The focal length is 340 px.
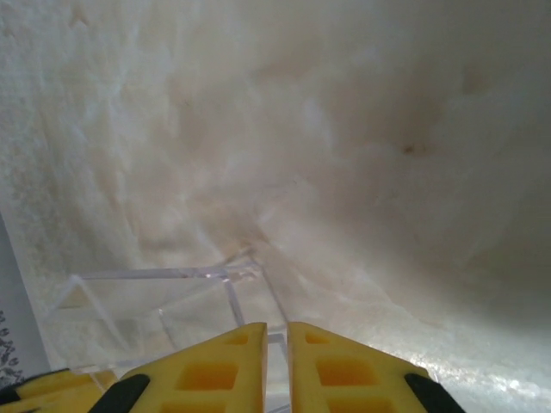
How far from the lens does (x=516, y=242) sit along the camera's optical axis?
0.259ft

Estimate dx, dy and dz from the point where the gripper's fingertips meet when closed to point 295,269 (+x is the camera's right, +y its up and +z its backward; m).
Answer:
(0.007, 0.013, -0.037)

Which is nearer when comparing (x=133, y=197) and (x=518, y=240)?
(x=518, y=240)

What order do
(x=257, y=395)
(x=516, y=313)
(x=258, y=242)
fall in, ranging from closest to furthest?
1. (x=257, y=395)
2. (x=516, y=313)
3. (x=258, y=242)

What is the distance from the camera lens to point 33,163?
35.0 centimetres

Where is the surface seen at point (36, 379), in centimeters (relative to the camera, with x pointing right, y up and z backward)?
(-17.3, -12.2, -24.2)

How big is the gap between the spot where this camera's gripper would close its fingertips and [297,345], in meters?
0.020

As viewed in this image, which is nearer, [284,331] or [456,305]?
[456,305]

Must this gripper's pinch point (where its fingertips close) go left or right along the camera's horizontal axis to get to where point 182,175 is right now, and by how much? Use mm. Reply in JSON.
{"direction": "left", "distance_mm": 47}

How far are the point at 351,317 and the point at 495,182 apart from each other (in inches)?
2.49

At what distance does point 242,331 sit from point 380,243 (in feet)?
0.160

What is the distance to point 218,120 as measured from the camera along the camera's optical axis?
0.456ft

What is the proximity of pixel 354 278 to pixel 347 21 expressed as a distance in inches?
3.06

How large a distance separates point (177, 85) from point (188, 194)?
0.167ft

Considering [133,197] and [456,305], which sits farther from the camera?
[133,197]

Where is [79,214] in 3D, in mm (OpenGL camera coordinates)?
(-168, -4, -288)

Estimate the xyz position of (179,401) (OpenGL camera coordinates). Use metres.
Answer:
(-0.016, -0.033, -0.057)

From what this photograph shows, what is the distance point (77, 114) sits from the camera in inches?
9.34

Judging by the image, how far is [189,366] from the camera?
0.069 metres

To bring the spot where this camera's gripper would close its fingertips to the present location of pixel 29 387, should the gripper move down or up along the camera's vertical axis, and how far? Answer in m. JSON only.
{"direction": "down", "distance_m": 0.086}

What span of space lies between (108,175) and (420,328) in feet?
0.684

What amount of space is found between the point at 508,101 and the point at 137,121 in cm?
16.9

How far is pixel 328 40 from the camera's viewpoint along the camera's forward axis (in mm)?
99

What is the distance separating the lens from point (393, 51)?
3.43 inches

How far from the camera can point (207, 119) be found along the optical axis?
14.4 cm

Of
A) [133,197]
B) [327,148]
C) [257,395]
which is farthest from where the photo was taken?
[133,197]

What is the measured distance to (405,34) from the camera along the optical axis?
3.32 inches
